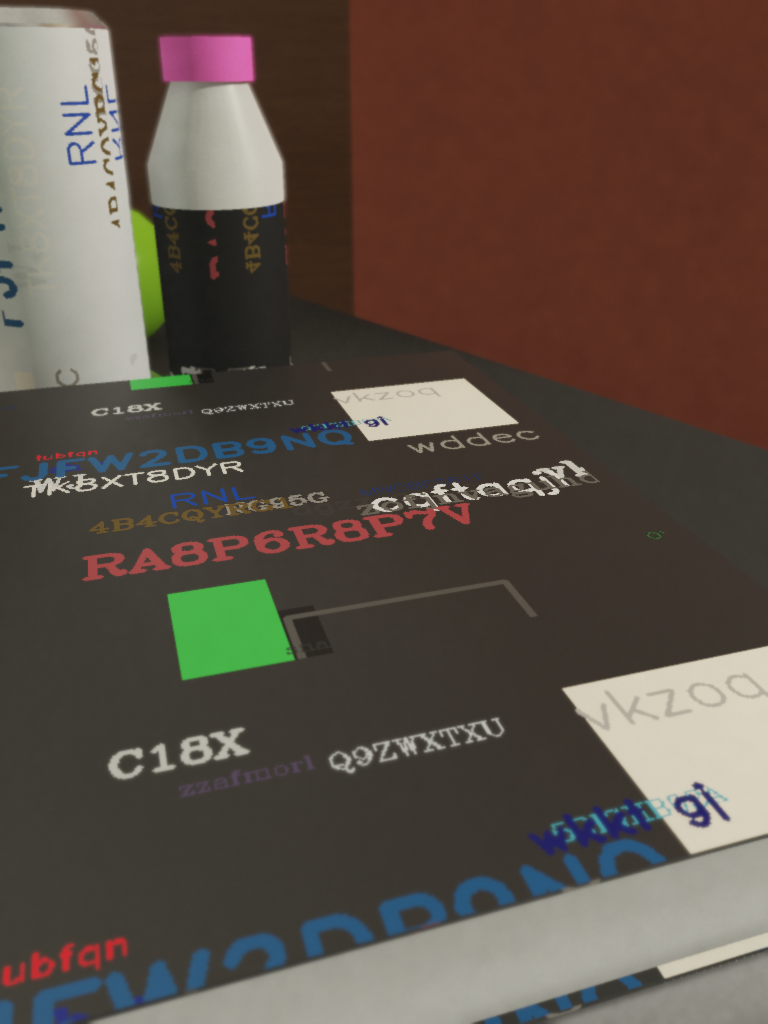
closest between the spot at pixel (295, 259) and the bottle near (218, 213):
bottle near (218, 213)
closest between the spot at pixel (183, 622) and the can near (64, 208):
spot at pixel (183, 622)
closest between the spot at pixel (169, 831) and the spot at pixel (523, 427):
spot at pixel (169, 831)
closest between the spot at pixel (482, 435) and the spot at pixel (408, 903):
spot at pixel (408, 903)
